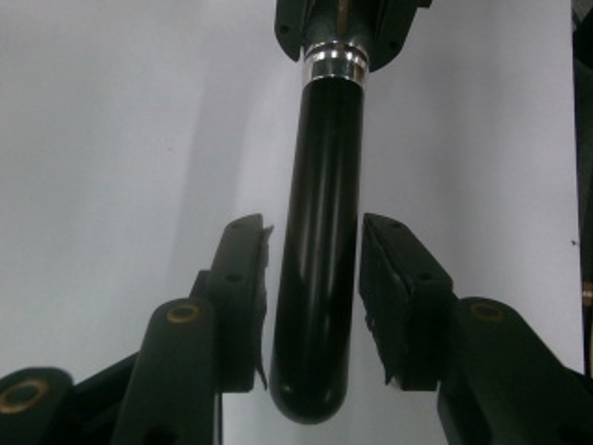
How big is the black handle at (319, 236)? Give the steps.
Physical size ~ 7.1 cm
Endpoints: (305, 422), (331, 78)
Size in pixels = sqrt((331 - 305)**2 + (422 - 78)**2) = 345 px
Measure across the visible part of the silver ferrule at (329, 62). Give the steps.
Physical size ~ 1.4 cm
Endpoints: (304, 61), (367, 65)
Size in pixels = sqrt((367 - 304)**2 + (65 - 61)**2) = 63 px
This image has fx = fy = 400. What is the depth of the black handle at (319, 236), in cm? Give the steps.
Distance from the camera = focal length * physical size / size in pixels = 400 * 7.1 / 345 = 8.2 cm
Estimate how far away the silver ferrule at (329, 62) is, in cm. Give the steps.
Distance from the camera = focal length * physical size / size in pixels = 400 * 1.4 / 63 = 8.9 cm
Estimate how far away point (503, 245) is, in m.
0.159
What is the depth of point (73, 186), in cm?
15.5
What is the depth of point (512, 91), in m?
0.179
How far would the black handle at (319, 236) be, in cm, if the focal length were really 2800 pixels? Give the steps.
Distance from the camera = focal length * physical size / size in pixels = 2800 * 7.1 / 345 = 57.6 cm
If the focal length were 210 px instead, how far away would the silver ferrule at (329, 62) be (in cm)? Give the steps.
Distance from the camera = focal length * physical size / size in pixels = 210 * 1.4 / 63 = 4.7 cm
